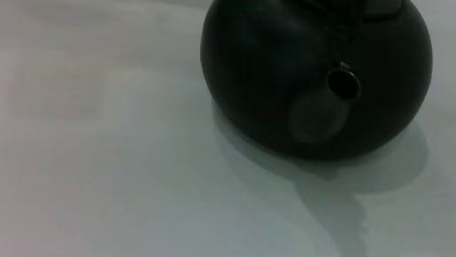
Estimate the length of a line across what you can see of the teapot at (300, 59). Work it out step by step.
True span ≈ 12.4 cm
Edges: (201, 59), (431, 59)
Span in the image = 431 - 201 = 230 px
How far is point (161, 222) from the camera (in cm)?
24.2
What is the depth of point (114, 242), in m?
0.228
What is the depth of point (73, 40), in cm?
33.3
